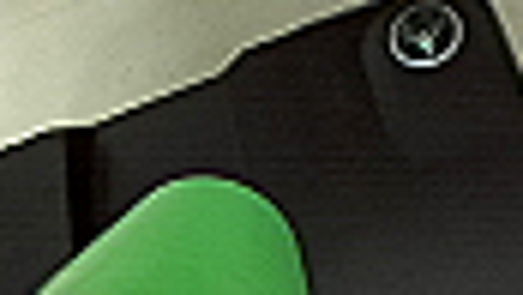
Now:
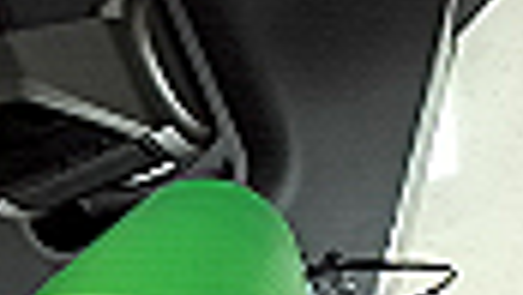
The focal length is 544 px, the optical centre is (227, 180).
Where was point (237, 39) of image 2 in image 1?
out of view
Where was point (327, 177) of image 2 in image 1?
out of view
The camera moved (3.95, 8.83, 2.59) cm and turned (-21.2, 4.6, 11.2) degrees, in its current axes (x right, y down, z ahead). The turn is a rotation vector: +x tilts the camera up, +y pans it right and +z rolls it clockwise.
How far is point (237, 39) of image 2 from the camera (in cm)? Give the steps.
Same point in image 1: out of view, so can't triangulate
Estimated depth ~ 38.5 cm
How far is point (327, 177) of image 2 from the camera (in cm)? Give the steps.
Same point in image 1: out of view, so can't triangulate
Estimated depth ~ 38.4 cm
